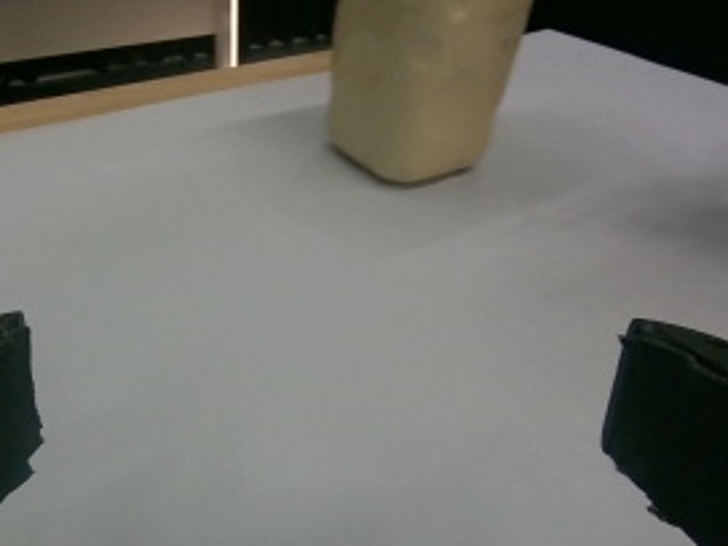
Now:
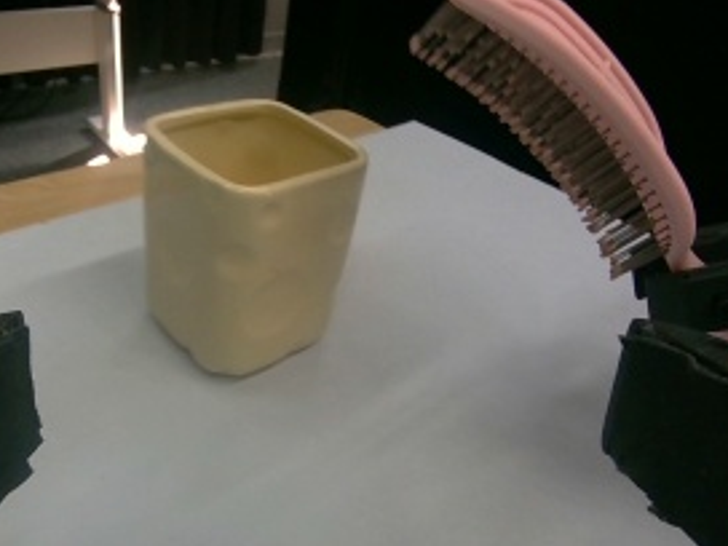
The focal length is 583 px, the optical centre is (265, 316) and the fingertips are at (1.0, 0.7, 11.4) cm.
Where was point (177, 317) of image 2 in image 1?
[360, 131]
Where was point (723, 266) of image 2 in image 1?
out of view
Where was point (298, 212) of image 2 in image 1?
[482, 9]
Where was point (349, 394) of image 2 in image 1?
[507, 203]
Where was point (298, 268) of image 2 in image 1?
[474, 70]
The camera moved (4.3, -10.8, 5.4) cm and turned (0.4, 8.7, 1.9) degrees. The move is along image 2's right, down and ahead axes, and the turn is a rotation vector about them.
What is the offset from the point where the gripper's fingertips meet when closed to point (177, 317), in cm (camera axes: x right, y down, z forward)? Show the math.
In image 1: (360, 131)
Lens distortion: small
Without the rotation = (360, 131) rotated by (-0.4, -8.7, -1.9) degrees = (265, 136)
Shift in y = 136 - 317 = -181 px
Pixels from centre = 136 - 316 = -180 px
Depth = (focal length * move down - pixels from centre * move ahead) / shift = (583 * (-10.8) - (-180) * 5.4) / (-181) = (-6296.4 - (-972)) / (-181) = -5324.4 / (-181) = 29.4 cm
Right of the camera = (x - centre x) * depth / focal length = (177 - 265) * 29.4 / 583 = -4.4 cm
Down from the camera = (y - centre y) * depth / focal length = (317 - 316) * 29.4 / 583 = 0.1 cm
Offset = (right, down, depth) - fingertips = (-4.4, 0.1, 29.4) - (1.0, 0.7, 11.4) = (-5.4, -0.6, 18.0) cm
Would the fingertips close on that exact spot? no
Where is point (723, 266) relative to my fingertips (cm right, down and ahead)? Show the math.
In image 1: out of view, so can't triangulate
Depth: about 19.7 cm
Right of the camera: about 15.7 cm
Down from the camera: about -1.7 cm
Offset = (right, down, depth) - fingertips = (15.7, -1.7, 19.7) - (1.0, 0.7, 11.4) = (14.7, -2.4, 8.3) cm
Would the fingertips close on that exact spot? no
